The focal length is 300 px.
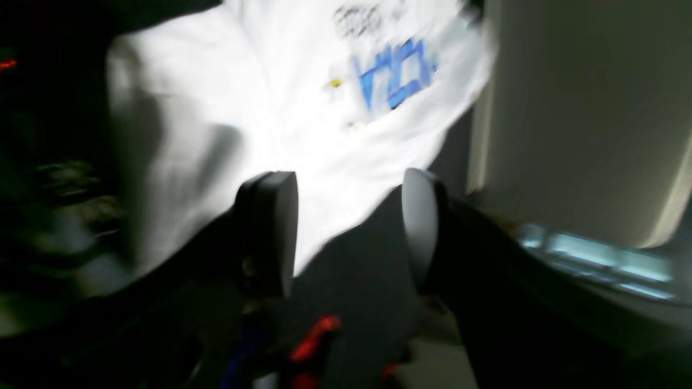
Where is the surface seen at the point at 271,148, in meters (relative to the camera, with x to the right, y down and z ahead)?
(-0.054, -0.034, 0.214)

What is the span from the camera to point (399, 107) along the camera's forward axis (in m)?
0.361

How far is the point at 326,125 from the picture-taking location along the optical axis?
26.1cm

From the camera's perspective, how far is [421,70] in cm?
38.1

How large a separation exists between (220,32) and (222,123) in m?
0.049

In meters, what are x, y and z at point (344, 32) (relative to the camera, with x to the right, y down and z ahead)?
(-0.002, -0.139, 0.252)

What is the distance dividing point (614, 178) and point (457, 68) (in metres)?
0.582

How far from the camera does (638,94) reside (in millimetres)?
611

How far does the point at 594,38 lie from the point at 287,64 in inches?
28.74

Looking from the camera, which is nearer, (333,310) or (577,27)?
(333,310)

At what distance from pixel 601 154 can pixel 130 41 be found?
0.918m

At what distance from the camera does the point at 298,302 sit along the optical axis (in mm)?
300

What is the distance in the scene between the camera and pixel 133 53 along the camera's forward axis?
5.20 inches

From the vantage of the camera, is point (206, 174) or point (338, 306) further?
point (338, 306)

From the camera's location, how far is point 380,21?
289 mm

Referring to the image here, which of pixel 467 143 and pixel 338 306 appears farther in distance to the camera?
pixel 467 143

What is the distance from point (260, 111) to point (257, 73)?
2.3cm

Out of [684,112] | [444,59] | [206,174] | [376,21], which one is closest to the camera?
[206,174]

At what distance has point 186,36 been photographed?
14.8 centimetres

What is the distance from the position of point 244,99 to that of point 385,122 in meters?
0.192

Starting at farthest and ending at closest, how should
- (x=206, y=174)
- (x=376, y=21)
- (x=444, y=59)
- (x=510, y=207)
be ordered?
1. (x=510, y=207)
2. (x=444, y=59)
3. (x=376, y=21)
4. (x=206, y=174)

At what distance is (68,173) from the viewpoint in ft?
0.426

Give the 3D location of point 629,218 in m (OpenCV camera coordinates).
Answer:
(0.711, 0.058, 0.736)
